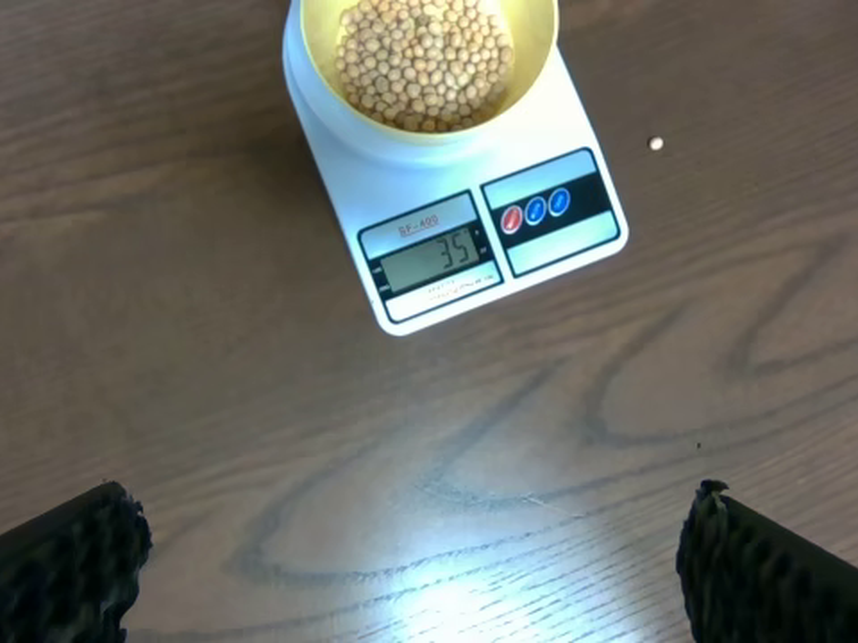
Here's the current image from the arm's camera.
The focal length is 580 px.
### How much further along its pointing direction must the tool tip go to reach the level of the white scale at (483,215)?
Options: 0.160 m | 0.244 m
0.244 m

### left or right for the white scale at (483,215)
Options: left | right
right

